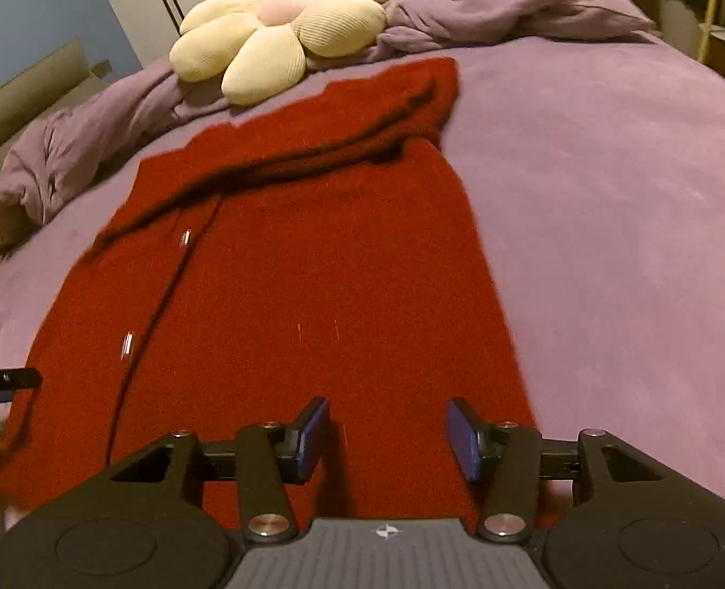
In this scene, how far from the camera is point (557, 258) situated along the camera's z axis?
0.191 meters

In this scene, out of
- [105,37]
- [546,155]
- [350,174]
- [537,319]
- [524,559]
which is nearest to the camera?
[524,559]

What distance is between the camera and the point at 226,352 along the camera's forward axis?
0.703ft

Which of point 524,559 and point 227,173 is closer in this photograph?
point 524,559

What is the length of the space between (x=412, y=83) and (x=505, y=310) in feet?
0.896

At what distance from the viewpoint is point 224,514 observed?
0.139m

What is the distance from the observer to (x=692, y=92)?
26.8 centimetres

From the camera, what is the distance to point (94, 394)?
9.01 inches

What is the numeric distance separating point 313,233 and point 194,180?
188mm

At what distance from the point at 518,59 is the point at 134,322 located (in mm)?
505

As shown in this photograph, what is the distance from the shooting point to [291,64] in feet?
2.078

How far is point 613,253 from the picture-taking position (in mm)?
178

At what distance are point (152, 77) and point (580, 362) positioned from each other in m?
0.993

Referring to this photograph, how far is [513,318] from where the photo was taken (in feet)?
0.577

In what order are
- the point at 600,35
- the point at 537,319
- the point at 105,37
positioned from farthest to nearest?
1. the point at 105,37
2. the point at 600,35
3. the point at 537,319

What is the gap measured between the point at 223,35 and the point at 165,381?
0.749 meters

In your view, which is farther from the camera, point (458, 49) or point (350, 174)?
point (458, 49)

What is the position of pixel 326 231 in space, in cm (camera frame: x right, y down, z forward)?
(-2.4, -4.1, 25.9)

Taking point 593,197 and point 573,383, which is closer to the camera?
point 573,383

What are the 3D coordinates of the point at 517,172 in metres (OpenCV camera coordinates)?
(0.106, -0.086, 0.255)

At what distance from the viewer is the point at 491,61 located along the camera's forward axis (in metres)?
0.427

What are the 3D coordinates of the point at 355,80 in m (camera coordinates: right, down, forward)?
(-0.013, -0.281, 0.472)

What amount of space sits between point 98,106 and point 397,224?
2.905ft
